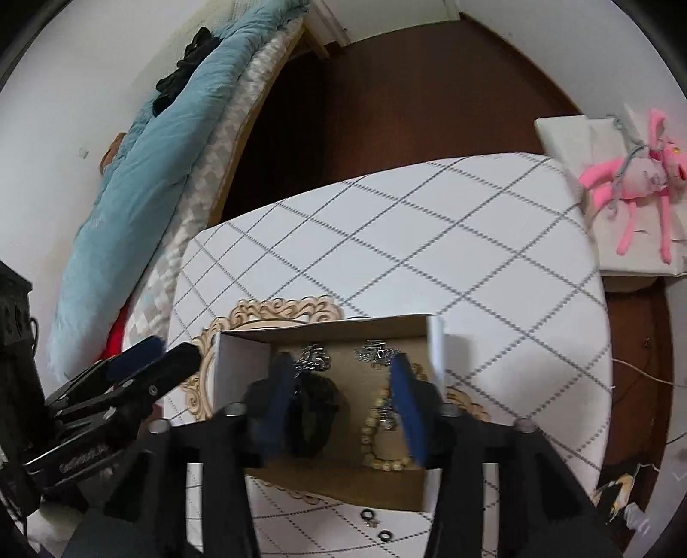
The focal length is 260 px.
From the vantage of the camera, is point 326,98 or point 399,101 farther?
point 326,98

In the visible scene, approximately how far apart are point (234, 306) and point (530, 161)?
376 mm

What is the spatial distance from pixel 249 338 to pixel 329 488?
0.490 feet

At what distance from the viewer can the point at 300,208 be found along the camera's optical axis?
1.000 ft

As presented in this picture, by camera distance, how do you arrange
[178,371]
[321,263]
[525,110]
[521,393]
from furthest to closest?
1. [525,110]
2. [321,263]
3. [521,393]
4. [178,371]

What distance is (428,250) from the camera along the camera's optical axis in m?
0.22

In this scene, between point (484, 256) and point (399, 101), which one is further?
point (399, 101)

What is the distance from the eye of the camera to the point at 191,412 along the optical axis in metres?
0.30

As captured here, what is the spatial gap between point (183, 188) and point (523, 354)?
637 millimetres

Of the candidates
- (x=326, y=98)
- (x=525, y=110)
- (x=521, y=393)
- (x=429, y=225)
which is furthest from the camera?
(x=326, y=98)

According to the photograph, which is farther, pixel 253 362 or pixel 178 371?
pixel 253 362

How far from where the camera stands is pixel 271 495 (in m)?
0.22

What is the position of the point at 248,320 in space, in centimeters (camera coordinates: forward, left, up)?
(29.2, 10.8, -3.4)

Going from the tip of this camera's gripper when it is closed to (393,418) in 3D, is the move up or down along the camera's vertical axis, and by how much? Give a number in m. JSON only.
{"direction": "down", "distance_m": 0.065}

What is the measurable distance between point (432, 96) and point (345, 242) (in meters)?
1.01

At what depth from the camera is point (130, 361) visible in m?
0.15

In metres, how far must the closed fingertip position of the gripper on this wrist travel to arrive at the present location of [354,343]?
0.10

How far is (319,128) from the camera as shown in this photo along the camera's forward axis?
41.05 inches

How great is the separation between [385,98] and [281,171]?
1.889ft

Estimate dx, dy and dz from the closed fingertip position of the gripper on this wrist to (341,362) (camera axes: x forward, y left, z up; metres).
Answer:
(0.098, 0.002, -0.026)

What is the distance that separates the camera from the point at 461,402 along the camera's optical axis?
176mm

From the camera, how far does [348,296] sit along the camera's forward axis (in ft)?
0.80

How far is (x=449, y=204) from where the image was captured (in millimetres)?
224

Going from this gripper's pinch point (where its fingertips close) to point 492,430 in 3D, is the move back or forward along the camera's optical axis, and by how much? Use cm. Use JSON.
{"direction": "back", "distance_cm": 6.1}

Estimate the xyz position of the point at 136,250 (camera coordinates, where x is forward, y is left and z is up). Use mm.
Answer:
(386, 388, 78)

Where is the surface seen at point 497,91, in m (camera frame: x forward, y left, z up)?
(0.700, -0.633, 0.816)

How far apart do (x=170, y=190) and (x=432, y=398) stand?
0.56 metres
